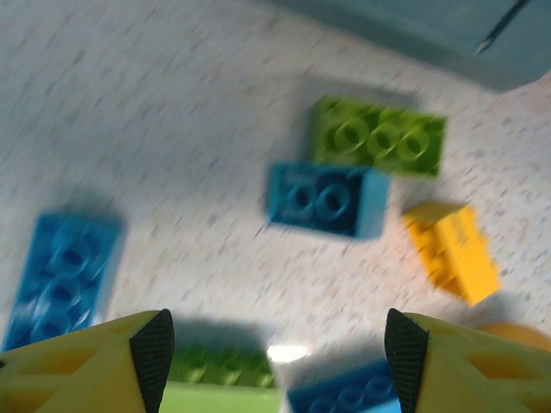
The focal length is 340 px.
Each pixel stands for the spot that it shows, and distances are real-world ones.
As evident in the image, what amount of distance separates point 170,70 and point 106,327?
126 mm

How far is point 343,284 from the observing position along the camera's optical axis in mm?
184

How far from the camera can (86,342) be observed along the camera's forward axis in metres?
0.070

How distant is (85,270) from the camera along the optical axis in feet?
0.464

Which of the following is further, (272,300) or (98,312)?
(272,300)

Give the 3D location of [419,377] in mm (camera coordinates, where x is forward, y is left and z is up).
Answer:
(74, -32, -38)

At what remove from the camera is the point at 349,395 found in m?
0.171

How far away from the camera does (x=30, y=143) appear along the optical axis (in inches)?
6.00

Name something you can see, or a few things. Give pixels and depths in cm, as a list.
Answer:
- blue brick (327, 200): 15.3 cm
- lime brick (379, 136): 16.0 cm

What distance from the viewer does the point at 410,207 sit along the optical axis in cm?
18.8

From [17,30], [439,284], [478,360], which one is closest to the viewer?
[478,360]

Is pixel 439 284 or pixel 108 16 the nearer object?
pixel 108 16

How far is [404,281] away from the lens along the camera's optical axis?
190 millimetres

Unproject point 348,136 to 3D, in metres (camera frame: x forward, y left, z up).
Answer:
(0.157, -0.034, 0.033)

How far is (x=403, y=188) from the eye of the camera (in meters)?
0.186

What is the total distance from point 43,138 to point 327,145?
131mm

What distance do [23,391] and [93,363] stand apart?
0.011 m

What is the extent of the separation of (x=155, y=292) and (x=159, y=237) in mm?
28
